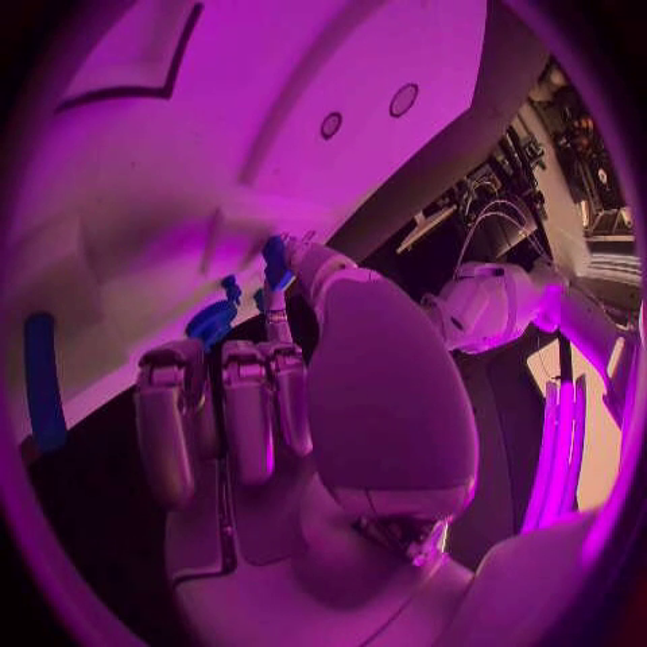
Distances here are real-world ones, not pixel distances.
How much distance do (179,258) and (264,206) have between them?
5.7cm

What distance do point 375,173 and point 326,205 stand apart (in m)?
0.051

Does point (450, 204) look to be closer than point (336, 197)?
No

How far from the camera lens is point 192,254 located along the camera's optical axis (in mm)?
91

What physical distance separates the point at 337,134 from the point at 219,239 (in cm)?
8.2

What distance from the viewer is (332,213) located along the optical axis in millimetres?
162

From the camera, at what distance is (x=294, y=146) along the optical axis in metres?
0.070

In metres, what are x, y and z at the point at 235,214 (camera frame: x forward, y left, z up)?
(0.087, 0.046, 0.048)

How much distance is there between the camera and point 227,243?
0.102m

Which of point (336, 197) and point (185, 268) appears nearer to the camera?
point (185, 268)

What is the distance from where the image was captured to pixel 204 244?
9.4 cm

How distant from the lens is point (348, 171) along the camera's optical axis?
0.374 ft

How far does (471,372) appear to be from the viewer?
193.8cm

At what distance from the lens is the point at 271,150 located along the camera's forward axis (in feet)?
0.213

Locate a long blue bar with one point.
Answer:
[43,380]

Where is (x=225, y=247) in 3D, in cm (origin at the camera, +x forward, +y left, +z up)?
(10.4, 6.0, 3.9)

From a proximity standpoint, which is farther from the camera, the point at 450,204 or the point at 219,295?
the point at 450,204

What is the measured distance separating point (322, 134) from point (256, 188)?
4.0 cm
